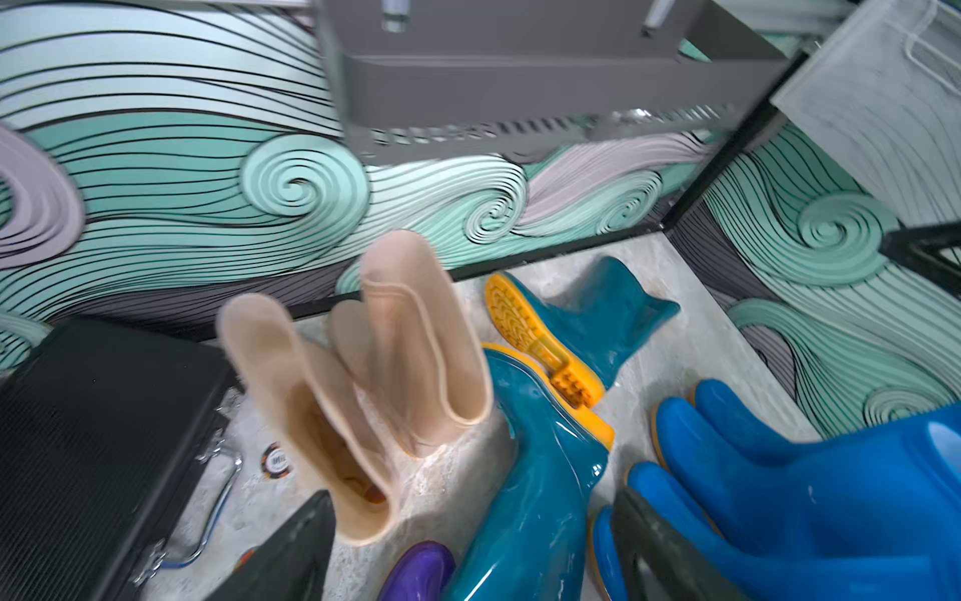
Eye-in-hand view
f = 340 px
Suppose someone rolled the blue boot located at x=582, y=336 directly at the beige boot located at x=248, y=324. Would it head toward the right or left of the photo?
left

Would the blue boot located at x=582, y=336 lead if the beige boot located at x=248, y=324 and the blue boot located at x=582, y=336 got reeled in toward the camera together?
no

If a sensor reports each object's distance from the lens in meters, which reading would be higher, the blue boot located at x=582, y=336 or the beige boot located at x=248, y=324?
the blue boot

From the viewpoint of someone facing the lens, which side is the blue boot located at x=582, y=336 on when compared to the beige boot located at x=248, y=324, left or right?
left

